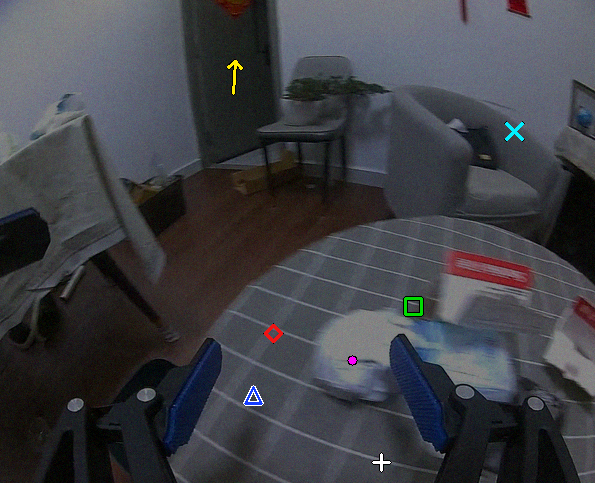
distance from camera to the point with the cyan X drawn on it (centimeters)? 87.0
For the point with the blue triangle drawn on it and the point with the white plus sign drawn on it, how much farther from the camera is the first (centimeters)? 4.4
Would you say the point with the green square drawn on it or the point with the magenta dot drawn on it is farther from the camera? point with the green square drawn on it
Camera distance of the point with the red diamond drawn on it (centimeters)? 19.3
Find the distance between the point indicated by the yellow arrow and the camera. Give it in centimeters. 202.5
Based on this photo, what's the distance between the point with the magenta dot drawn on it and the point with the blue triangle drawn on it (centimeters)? 7.0
